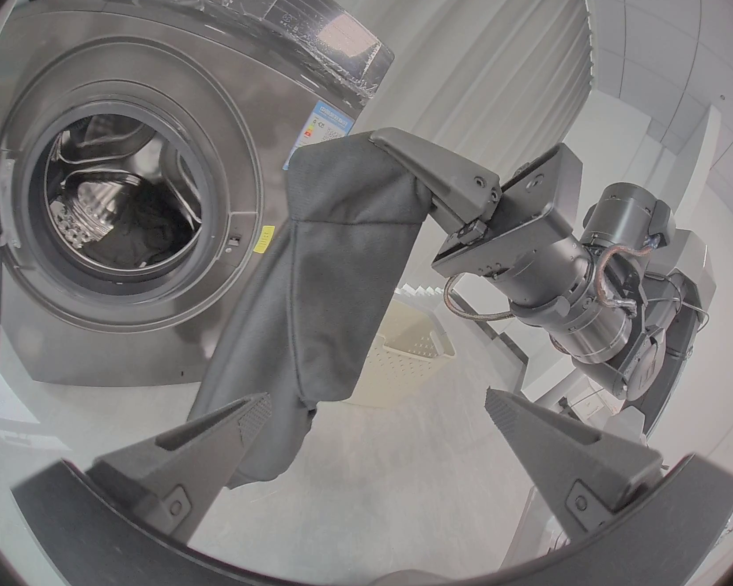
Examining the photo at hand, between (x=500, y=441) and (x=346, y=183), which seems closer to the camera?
(x=346, y=183)

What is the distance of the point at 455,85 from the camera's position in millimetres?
705

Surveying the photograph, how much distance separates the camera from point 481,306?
7.435 feet

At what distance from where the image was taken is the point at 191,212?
49.0 centimetres

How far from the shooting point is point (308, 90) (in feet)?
0.739

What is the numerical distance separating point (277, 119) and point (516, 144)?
1686mm

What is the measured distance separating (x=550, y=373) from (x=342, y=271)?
1.761 meters

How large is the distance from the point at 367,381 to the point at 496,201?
0.661m

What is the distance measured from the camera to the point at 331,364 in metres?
0.148

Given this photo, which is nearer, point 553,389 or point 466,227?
point 466,227

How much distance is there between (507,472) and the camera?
824 mm

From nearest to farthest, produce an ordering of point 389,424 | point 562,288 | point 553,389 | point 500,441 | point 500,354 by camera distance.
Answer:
point 562,288 < point 389,424 < point 500,441 < point 553,389 < point 500,354

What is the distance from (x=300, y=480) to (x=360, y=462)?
195 millimetres

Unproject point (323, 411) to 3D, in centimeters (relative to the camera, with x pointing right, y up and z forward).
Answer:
(-13.8, -38.4, 69.3)

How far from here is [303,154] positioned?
0.346 ft

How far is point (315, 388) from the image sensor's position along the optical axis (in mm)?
149

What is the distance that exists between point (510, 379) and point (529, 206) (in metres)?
2.071

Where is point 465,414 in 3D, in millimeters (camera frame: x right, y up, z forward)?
(497, -624, 1035)

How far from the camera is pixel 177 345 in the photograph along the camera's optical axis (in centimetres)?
39.9

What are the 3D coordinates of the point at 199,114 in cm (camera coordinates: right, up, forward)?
(-20.0, 20.8, 18.8)

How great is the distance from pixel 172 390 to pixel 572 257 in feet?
2.522

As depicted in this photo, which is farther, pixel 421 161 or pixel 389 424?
pixel 389 424

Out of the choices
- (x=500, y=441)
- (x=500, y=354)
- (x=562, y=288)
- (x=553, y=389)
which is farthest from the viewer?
(x=500, y=354)
